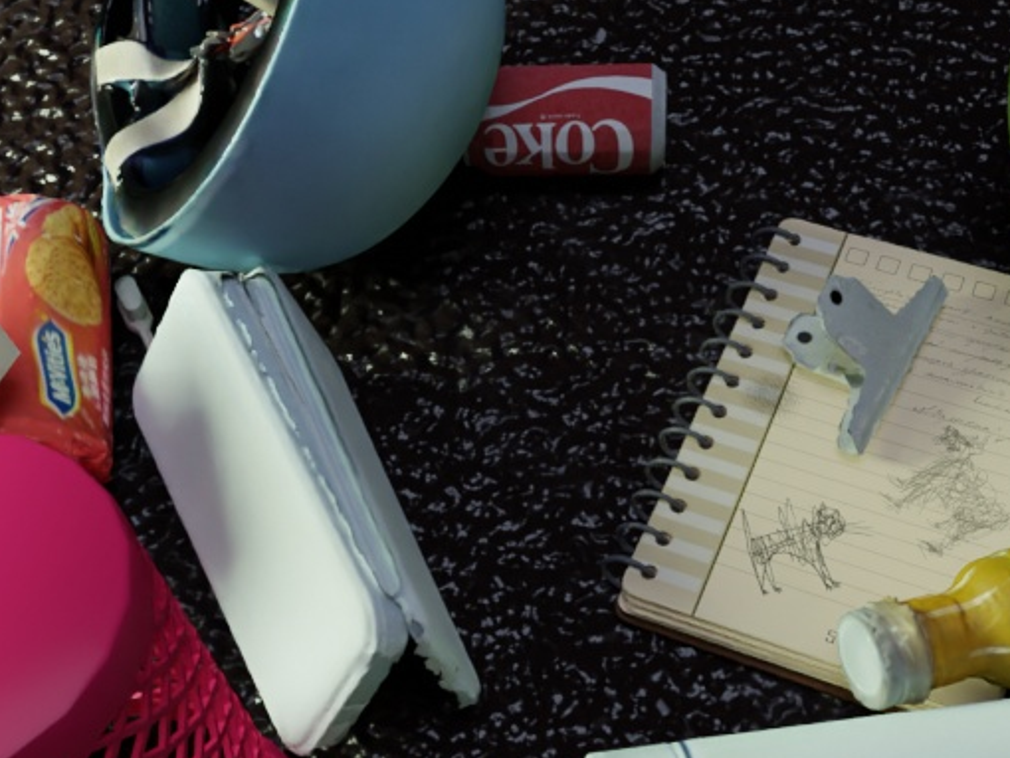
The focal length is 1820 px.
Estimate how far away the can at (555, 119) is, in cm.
89.1
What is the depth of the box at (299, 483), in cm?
76.2
